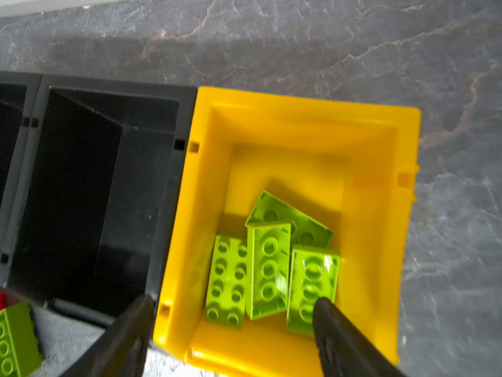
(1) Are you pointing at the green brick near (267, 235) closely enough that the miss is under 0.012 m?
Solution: Nope
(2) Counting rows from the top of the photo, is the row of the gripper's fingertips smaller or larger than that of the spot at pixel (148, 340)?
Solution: Smaller
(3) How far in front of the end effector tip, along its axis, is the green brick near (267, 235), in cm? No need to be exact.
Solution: 6 cm
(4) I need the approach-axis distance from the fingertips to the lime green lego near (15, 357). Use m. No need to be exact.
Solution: 0.06 m
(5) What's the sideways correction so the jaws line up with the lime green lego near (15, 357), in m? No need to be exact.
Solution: 0.21 m left
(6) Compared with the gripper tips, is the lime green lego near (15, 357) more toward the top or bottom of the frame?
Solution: Bottom
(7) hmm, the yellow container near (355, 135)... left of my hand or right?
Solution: Right
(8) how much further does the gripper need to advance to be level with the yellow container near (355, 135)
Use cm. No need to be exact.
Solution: 7 cm
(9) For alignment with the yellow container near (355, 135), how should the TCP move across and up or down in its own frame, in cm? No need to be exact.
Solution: 7 cm right; 5 cm up
